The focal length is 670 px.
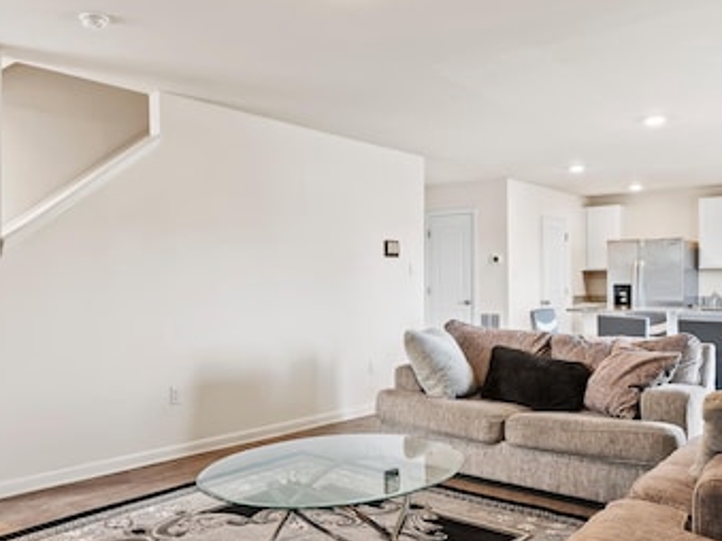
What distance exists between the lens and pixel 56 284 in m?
3.80

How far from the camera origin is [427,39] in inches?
142

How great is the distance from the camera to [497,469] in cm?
393

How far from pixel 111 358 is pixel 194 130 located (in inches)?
66.0

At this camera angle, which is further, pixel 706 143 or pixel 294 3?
pixel 706 143

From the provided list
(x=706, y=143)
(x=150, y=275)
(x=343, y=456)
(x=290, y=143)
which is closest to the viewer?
(x=343, y=456)

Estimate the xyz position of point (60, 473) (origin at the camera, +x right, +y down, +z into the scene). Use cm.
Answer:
(-178, 120, 375)

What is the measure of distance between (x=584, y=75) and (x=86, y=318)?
3.40 meters

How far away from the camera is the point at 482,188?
27.8 ft

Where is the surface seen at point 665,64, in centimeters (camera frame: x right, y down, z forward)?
(173, -119, 415)

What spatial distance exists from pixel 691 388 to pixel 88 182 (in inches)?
145

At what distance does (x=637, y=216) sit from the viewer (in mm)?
9865

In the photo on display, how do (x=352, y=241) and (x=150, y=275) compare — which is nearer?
(x=150, y=275)

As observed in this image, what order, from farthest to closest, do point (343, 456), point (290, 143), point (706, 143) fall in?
point (706, 143) → point (290, 143) → point (343, 456)

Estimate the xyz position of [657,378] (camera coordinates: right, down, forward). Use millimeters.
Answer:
(1580, 587, 3867)

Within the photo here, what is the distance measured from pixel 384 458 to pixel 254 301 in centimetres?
238

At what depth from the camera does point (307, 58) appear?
152 inches

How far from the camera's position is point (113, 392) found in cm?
407

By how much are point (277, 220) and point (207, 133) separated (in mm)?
896

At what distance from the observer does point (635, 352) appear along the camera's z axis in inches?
160

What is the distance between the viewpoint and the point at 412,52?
381 centimetres

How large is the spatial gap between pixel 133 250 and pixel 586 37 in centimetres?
290

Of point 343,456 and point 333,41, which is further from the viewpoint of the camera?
point 333,41
